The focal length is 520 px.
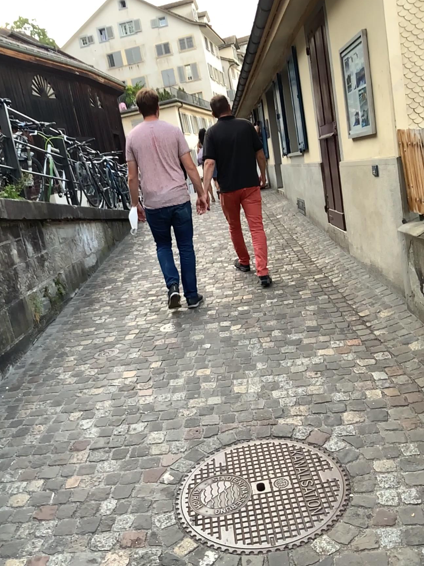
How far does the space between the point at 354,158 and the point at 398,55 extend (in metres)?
1.18

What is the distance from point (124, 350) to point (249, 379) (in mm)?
1191

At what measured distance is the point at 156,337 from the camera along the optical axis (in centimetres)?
410

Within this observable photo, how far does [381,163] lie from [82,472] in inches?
113

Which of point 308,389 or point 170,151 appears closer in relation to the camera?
point 308,389

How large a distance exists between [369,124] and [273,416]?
2367mm

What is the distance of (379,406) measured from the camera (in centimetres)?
264

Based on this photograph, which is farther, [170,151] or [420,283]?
[170,151]

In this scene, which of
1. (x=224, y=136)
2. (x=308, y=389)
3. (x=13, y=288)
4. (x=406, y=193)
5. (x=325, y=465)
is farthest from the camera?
(x=224, y=136)

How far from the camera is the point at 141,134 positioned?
170 inches

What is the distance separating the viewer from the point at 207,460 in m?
2.46

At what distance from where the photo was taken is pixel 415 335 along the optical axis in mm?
3334

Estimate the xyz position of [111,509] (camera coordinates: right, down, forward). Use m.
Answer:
(-0.43, 0.96, 2.22)

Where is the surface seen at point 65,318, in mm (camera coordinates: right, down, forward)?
(-1379, 332, 4934)

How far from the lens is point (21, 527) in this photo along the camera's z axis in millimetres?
2205

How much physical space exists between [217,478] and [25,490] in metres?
0.91

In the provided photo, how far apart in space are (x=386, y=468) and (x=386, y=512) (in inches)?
10.3

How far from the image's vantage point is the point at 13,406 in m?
3.33

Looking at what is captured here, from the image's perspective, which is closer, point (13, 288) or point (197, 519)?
point (197, 519)

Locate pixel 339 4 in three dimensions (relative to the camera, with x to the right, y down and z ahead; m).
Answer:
(1.05, -2.29, 4.32)

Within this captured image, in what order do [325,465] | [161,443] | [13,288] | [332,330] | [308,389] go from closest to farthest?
1. [325,465]
2. [161,443]
3. [308,389]
4. [332,330]
5. [13,288]

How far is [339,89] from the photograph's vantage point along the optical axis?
4.69 metres

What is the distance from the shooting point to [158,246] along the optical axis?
4.60 metres
